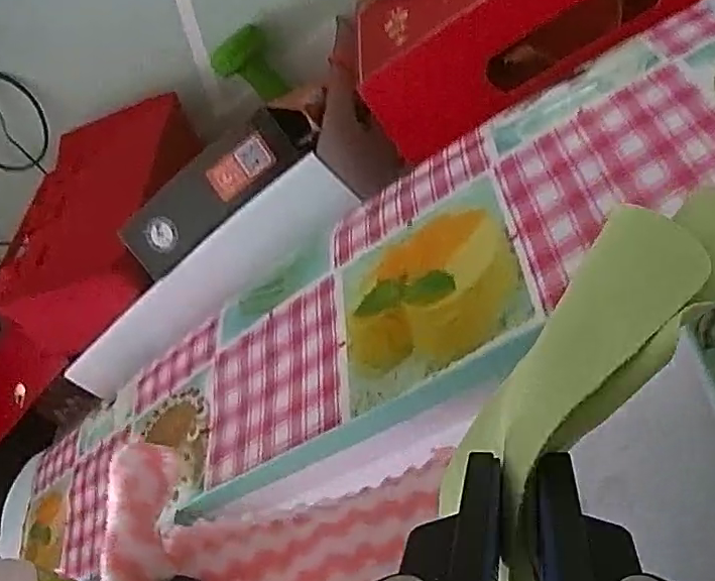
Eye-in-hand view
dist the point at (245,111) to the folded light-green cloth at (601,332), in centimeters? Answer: 72.5
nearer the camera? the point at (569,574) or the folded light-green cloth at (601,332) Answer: point at (569,574)
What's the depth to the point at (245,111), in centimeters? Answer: 76.9
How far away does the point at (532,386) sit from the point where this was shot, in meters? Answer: 0.113
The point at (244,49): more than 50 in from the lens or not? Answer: No
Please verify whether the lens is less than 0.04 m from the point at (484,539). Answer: No
